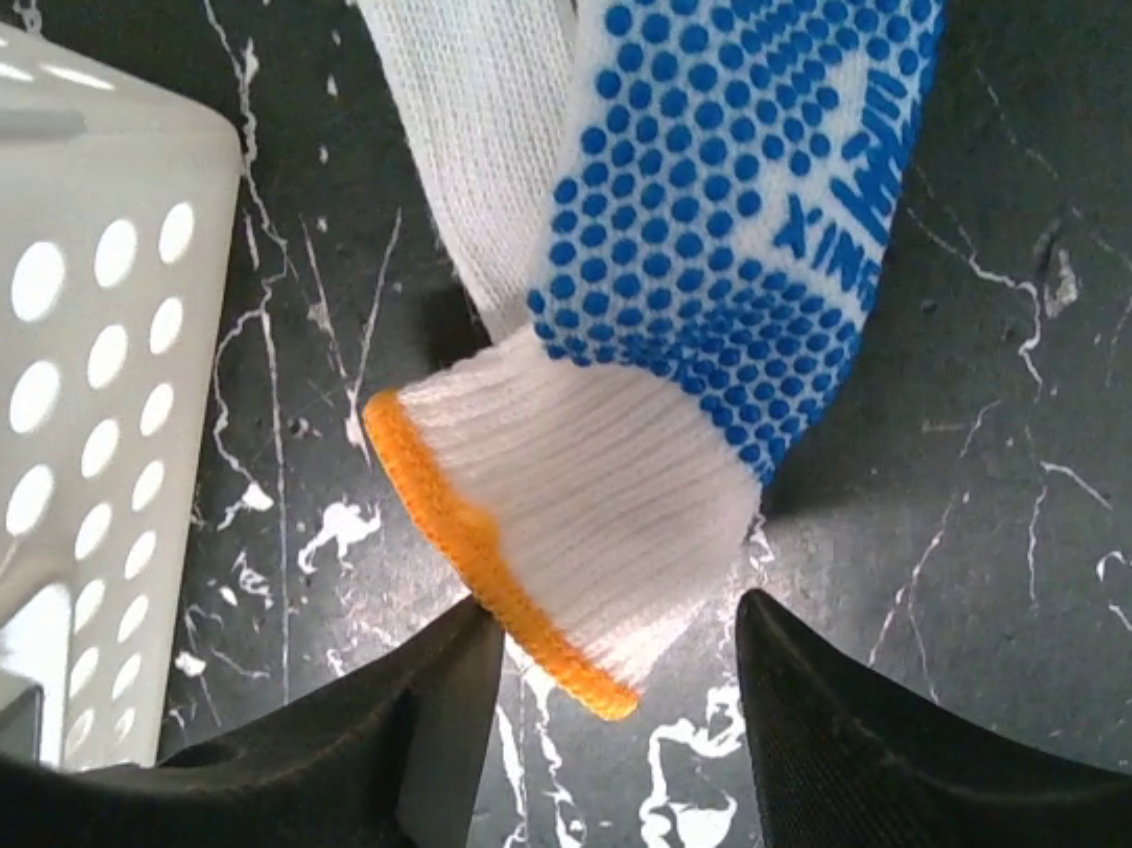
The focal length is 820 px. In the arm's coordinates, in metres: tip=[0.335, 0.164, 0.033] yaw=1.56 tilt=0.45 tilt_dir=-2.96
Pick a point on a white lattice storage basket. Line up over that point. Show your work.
White lattice storage basket: at (101, 178)
Spot straight below the gripper: (620, 609)
Gap right in the image ≈ -0.059 m
Gap up in the image ≈ 0.074 m
Image right, in the arm's axes = (cos(yaw), sin(yaw)) = (cos(1.56), sin(1.56)) = (0.011, 1.000)
Image up, in the arm's axes = (-sin(yaw), cos(yaw)) = (-1.000, 0.011)
Move = gap right × image right + gap up × image up = -0.059 × (0.011, 1.000) + 0.074 × (-1.000, 0.011) = (-0.075, -0.058) m
Goal = tip + move = (0.335, 0.164) + (-0.075, -0.058) = (0.260, 0.106) m
Distance to move = √((-0.075)² + (-0.058)²) = 0.095 m
Lined up before moving (within 0.02 m)? 0.095 ≥ 0.02, so no
